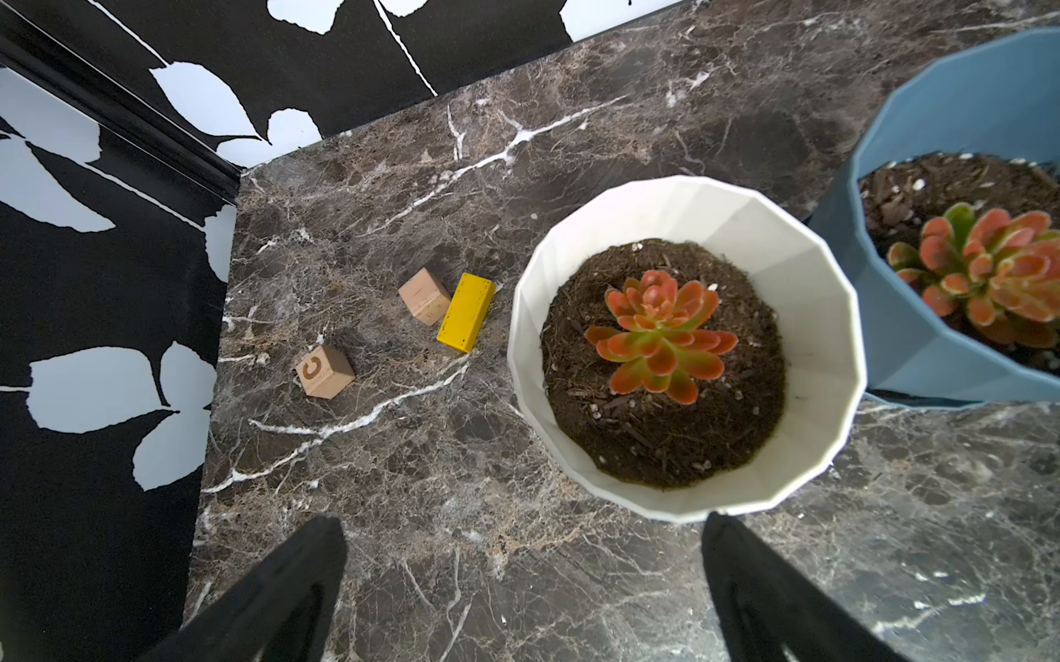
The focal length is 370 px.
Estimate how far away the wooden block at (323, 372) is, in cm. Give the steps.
True span ≈ 3.9 cm
Edges: (310, 353), (338, 392)
Apparent span = √((338 - 310)² + (392 - 353)²) = 48 px
Depth = focal length · true span / apparent span = 370 · 3.9 / 48 = 30.1 cm
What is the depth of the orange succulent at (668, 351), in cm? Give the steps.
True span ≈ 6.5 cm
Edges: (632, 278), (693, 402)
Apparent span = √((693 - 632)² + (402 - 278)²) = 138 px
Depth = focal length · true span / apparent span = 370 · 6.5 / 138 = 17.4 cm
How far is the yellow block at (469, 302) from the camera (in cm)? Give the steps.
True span ≈ 5.9 cm
Edges: (453, 346), (480, 277)
Apparent span = √((480 - 453)² + (346 - 277)²) = 74 px
Depth = focal length · true span / apparent span = 370 · 5.9 / 74 = 29.5 cm
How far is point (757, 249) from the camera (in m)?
0.177
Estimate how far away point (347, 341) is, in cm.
34.7
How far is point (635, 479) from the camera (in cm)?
17.8
